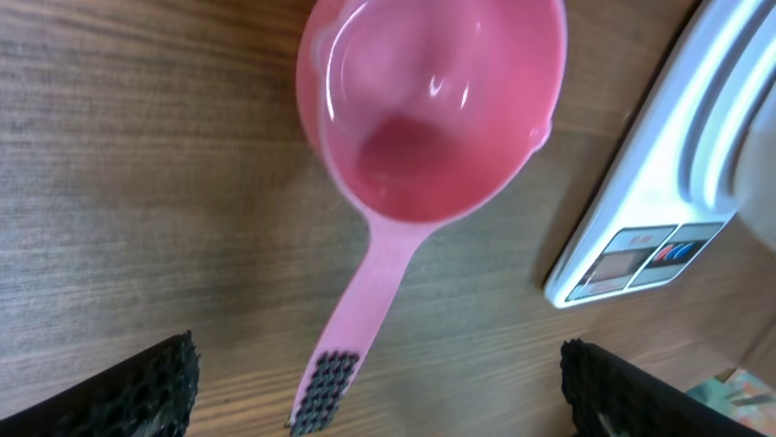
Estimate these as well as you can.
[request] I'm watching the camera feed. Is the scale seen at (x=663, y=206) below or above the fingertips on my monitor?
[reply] above
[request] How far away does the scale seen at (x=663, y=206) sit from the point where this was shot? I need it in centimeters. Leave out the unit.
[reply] 21.0
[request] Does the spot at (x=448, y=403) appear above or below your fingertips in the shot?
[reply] below
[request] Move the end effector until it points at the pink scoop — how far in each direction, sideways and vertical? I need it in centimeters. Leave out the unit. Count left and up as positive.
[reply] [-1.4, +5.9]
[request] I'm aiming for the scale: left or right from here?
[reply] right
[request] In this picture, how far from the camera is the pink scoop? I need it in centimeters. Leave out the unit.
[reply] 12.5
